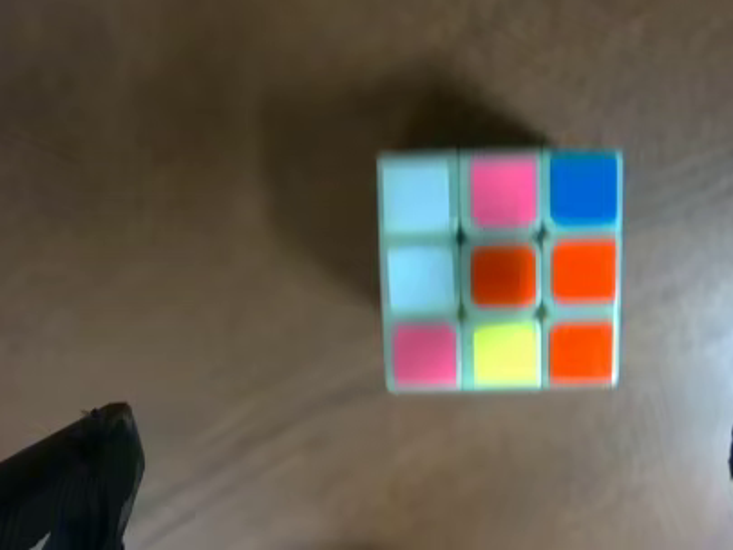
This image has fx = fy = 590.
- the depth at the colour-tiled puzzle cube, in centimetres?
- 13.5 cm
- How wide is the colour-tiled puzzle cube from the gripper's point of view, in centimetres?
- 5.5 cm
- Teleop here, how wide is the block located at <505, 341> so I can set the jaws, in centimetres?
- 1.5 cm
